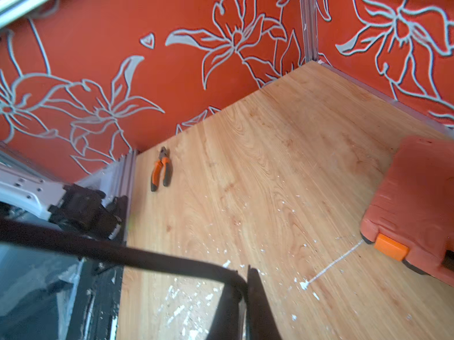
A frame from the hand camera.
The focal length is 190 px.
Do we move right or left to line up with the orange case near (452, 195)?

To line up with the orange case near (452, 195), the gripper must shift right.

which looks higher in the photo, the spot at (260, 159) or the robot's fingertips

The spot at (260, 159) is higher in the photo.

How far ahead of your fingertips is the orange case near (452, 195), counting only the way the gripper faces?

Looking down the gripper's axis, the fingertips are behind the orange case near (452, 195) by 16.2 centimetres.

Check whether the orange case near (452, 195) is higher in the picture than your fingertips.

Yes.

